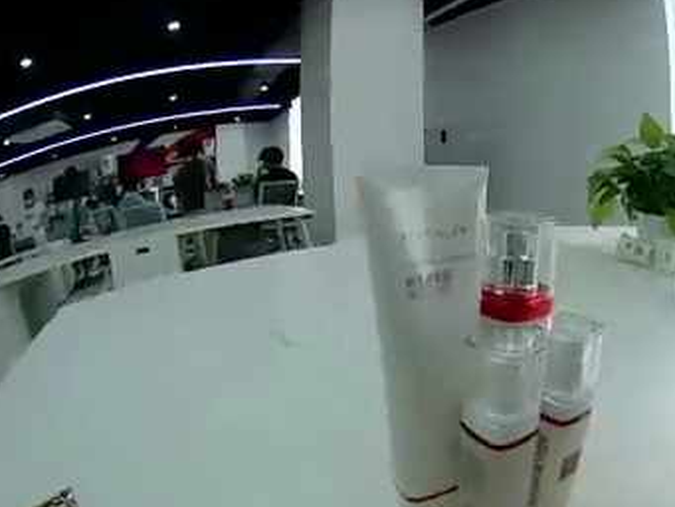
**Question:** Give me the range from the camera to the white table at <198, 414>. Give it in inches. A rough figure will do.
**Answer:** 13 in

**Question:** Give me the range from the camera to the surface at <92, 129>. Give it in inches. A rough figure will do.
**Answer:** 193 in

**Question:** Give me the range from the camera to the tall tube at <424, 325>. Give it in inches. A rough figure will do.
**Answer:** 6 in

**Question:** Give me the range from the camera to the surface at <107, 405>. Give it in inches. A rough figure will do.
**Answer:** 15 in

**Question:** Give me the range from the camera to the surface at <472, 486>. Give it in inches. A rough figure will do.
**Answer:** 6 in

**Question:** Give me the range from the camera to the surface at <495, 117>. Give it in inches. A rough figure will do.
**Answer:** 117 in

